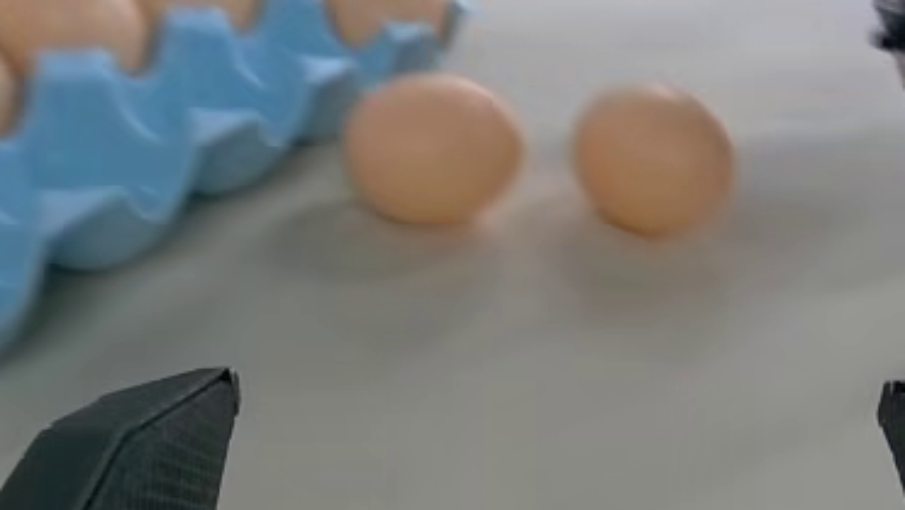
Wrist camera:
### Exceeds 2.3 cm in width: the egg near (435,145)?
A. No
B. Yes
B

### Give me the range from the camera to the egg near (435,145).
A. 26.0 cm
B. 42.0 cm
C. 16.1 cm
A

